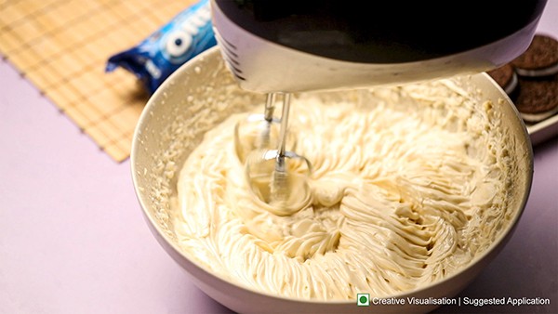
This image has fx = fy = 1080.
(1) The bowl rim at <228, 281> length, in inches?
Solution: 8.3 in or so.
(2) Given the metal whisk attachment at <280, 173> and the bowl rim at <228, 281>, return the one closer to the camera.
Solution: The bowl rim, I think.
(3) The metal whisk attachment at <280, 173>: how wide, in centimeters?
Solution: About 4.0 cm, judging by the image.
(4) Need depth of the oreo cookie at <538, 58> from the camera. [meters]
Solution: 0.751 m or so.
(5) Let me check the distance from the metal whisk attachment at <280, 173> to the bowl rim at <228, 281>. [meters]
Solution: My estimate is 0.114 m.
